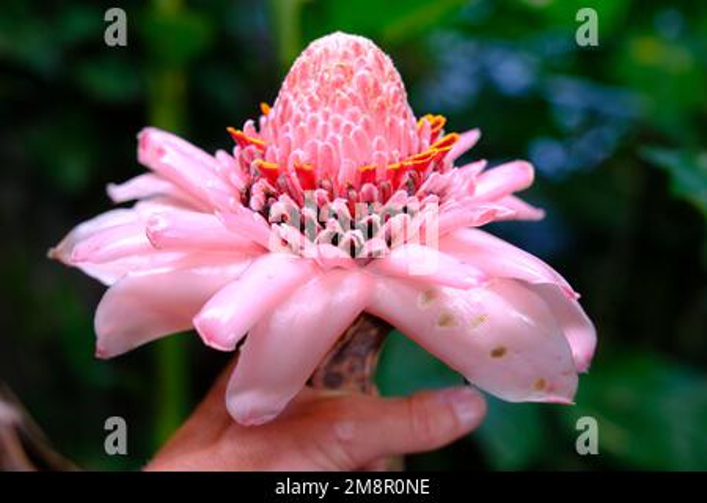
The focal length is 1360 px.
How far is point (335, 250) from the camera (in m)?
0.495
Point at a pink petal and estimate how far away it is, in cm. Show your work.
Location: (486, 335)
Edge pixels: (376, 290), (575, 374)
Span in pixels = sqrt((575 - 376)^2 + (374 - 290)^2) = 216 px
Real span ≈ 8.0 cm
Distance = focal length * real span / span in pixels = 1360 * 8.0 / 216 = 50.4 cm
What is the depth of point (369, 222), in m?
0.508
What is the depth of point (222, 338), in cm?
47.0
